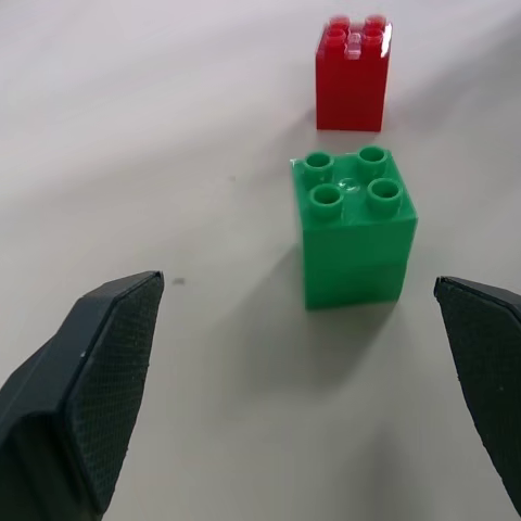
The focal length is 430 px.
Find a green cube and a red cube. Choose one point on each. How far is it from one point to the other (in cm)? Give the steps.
Green cube: at (354, 228), depth: about 11.8 cm
Red cube: at (354, 72), depth: about 18.5 cm
Difference in the image plane: about 7.5 cm
Depth difference = 18.5 - 11.8 = 6.7 cm
Total distance = sqrt(difference in the image plane^2 + depth difference^2) = sqrt(7.5^2 + 6.7^2) = 10.1 cm
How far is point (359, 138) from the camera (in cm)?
19.9
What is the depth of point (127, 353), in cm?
7.7
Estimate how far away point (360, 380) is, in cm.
11.9
